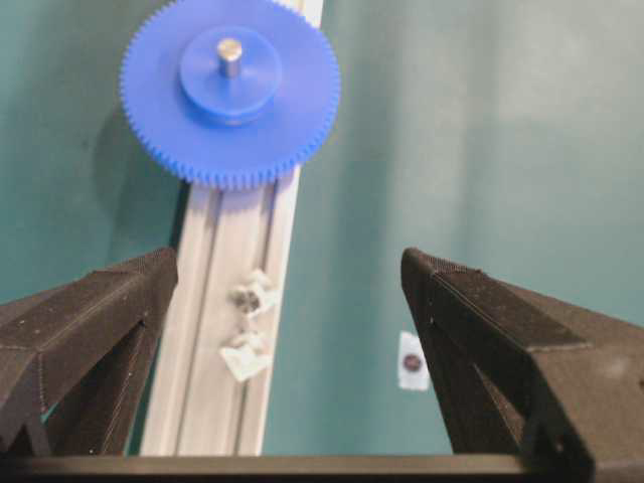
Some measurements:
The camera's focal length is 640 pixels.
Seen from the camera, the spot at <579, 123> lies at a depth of 0.43 m.
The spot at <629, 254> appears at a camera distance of 0.40 m.
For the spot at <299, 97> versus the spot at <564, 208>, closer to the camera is the spot at <299, 97>.
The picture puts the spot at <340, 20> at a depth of 0.44 m.
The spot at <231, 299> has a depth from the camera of 0.34 m.
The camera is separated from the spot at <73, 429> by 0.13 m.
